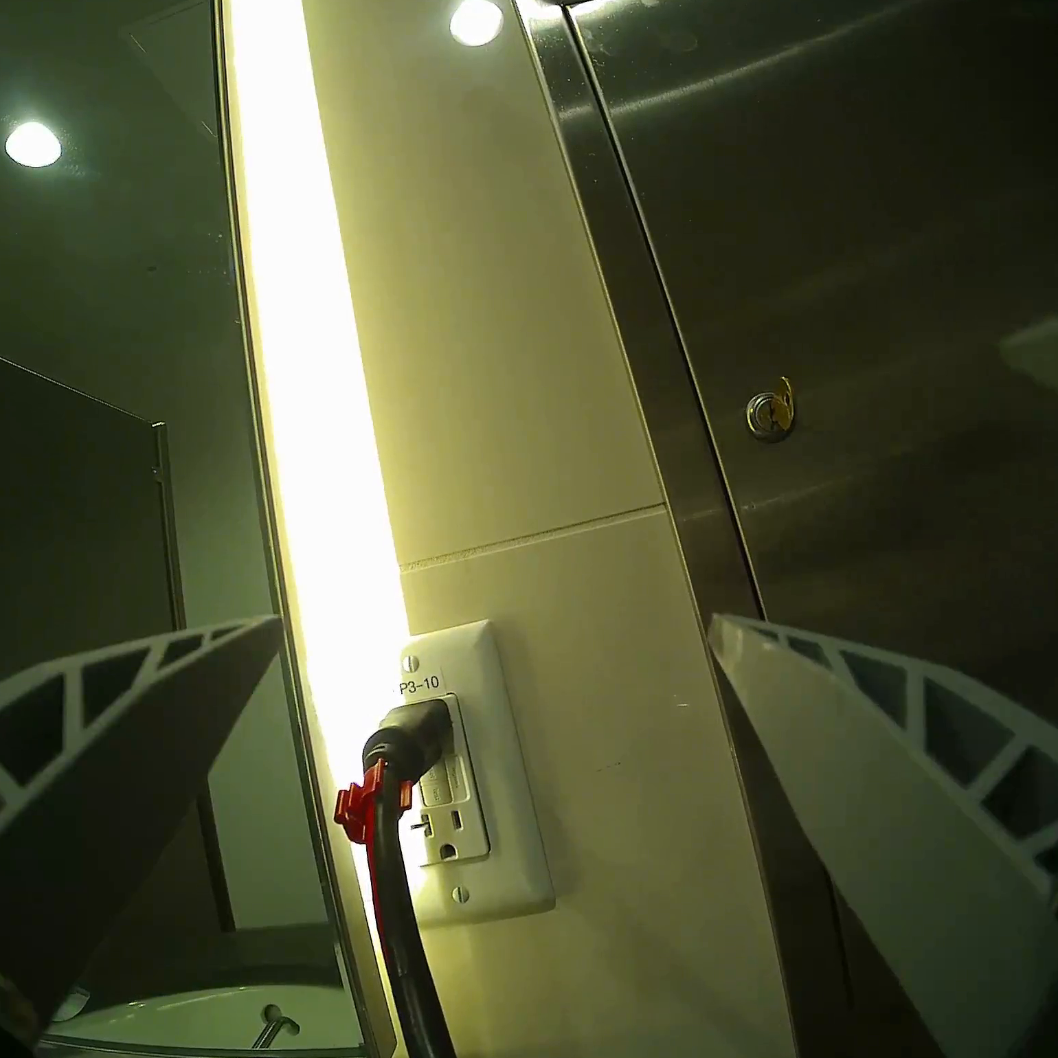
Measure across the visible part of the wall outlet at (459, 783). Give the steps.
True size: about 11.6 cm
Edge pixels: (426, 634), (489, 913)
Apparent size = sqrt((489 - 426)^2 + (913 - 634)^2) = 286 px
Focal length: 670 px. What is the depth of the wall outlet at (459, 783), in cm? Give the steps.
Depth = focal length * true size / apparent size = 670 * 11.6 / 286 = 27.2 cm
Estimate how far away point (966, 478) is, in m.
0.272
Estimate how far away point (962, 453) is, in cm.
27.4
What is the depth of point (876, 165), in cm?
30.6
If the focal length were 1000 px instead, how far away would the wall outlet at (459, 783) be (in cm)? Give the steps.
Depth = focal length * true size / apparent size = 1000 * 11.6 / 286 = 40.6 cm
